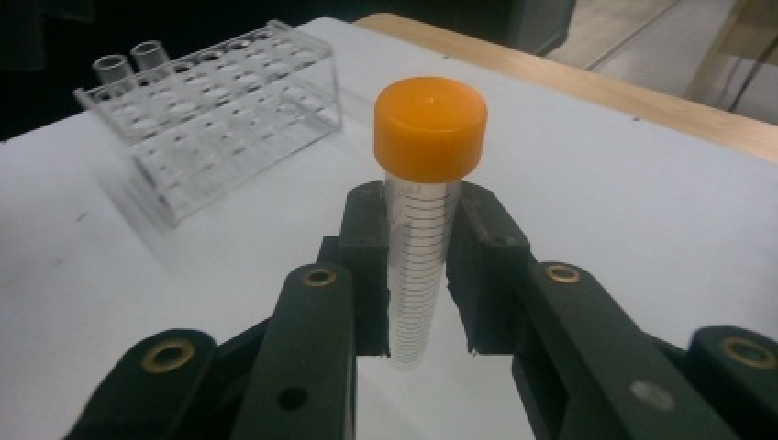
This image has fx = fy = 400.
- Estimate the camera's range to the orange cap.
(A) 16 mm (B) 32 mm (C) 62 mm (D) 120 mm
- C
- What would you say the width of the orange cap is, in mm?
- 17 mm
